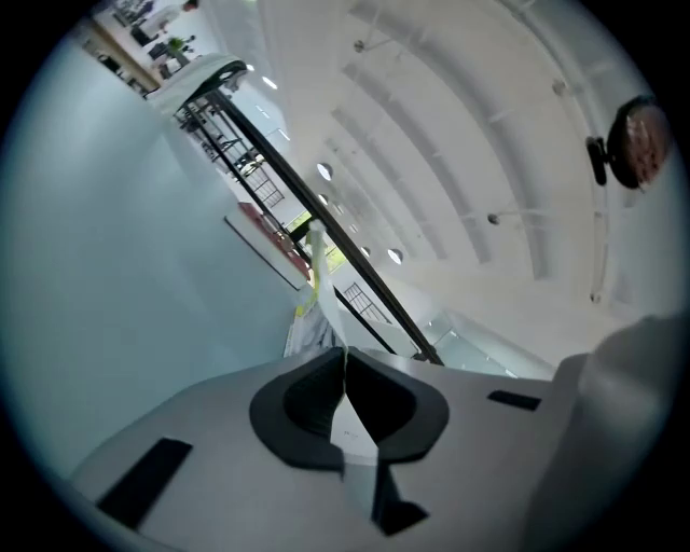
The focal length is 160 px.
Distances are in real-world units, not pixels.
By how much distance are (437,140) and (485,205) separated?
1.639m

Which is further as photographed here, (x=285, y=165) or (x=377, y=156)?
(x=377, y=156)

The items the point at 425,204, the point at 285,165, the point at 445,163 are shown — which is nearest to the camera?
the point at 285,165

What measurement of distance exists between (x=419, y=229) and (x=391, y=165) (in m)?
2.172

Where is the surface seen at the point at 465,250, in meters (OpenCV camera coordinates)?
(3.382, -0.580, 3.933)

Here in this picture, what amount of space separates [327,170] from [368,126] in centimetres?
167.5

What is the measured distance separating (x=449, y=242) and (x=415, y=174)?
7.115 ft

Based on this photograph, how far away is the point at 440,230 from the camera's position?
13.981 ft

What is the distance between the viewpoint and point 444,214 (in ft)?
12.276

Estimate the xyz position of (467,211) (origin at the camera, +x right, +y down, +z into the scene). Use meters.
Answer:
(2.858, -1.387, 3.134)

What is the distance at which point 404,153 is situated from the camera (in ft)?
10.982

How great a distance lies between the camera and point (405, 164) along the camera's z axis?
357.8 cm

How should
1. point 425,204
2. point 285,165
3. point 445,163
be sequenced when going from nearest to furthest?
point 285,165 < point 445,163 < point 425,204

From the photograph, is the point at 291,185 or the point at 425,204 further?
the point at 425,204

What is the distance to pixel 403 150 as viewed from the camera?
3.294 meters

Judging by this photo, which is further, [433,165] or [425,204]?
[425,204]

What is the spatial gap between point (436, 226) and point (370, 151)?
115.87 inches

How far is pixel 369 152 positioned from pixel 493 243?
4.097 metres

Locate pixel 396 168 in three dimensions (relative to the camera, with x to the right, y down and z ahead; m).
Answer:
(1.437, -2.862, 3.978)

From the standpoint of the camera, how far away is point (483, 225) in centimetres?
291.3

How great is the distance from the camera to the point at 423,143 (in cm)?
273.2

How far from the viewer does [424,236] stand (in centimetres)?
503.1

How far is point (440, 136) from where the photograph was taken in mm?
2312
